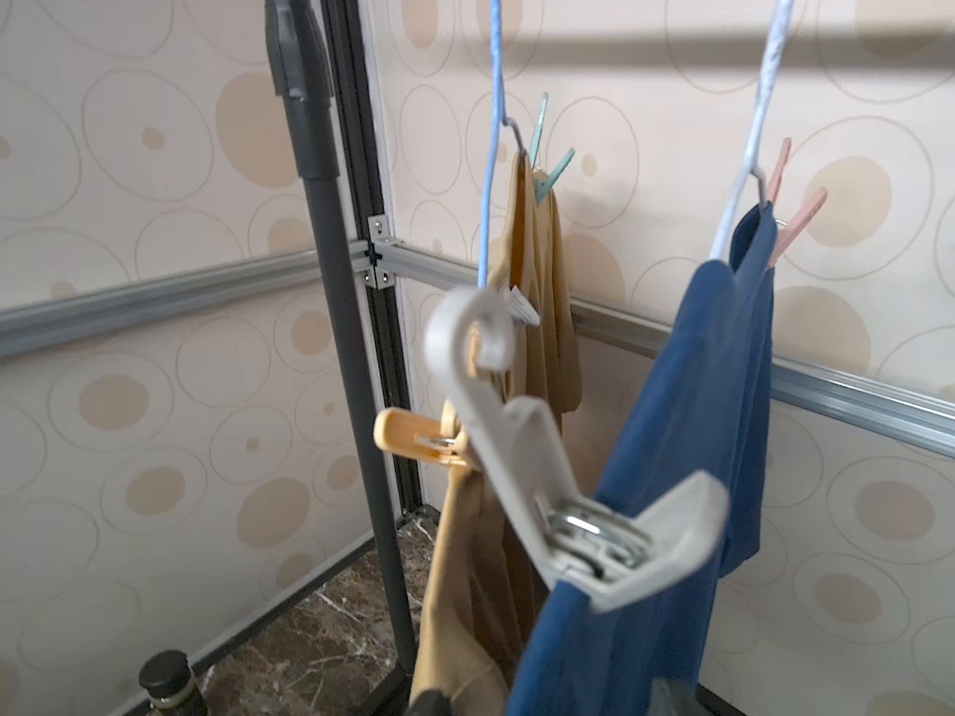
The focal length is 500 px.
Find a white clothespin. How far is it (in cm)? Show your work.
Location: (620, 557)
Endpoints: (425, 356), (684, 577)
Apparent span = sqrt((684 - 425)**2 + (577 - 356)**2) = 340 px
Physical span ~ 5.4 cm
Depth = focal length * physical span / apparent span = 500 * 5.4 / 340 = 7.9 cm
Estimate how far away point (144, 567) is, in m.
0.593
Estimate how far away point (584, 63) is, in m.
0.434
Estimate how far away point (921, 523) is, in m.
0.429
